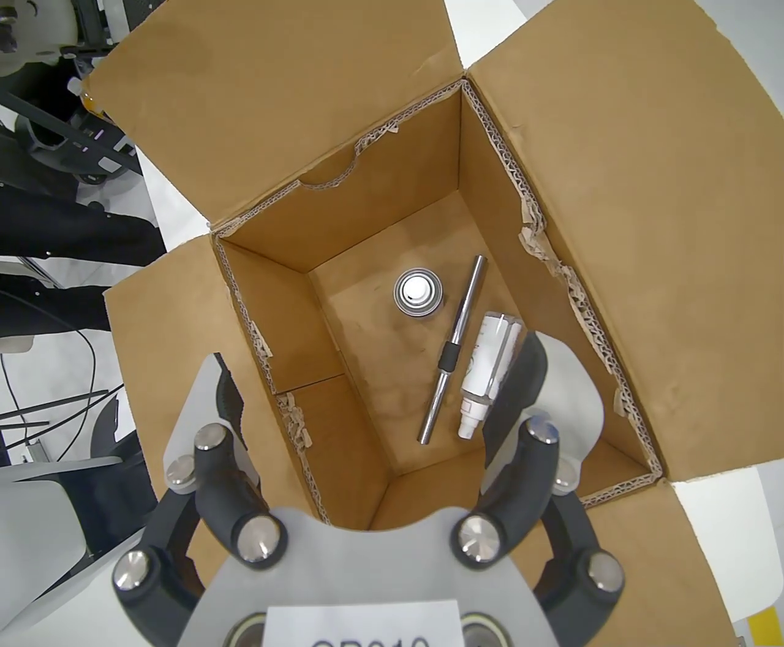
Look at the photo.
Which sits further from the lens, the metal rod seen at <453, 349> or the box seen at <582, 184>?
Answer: The metal rod
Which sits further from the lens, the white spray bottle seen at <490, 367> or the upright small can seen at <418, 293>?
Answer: The white spray bottle
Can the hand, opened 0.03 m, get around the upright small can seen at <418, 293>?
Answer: No
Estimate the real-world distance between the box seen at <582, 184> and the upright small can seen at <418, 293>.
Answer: 13.7 cm
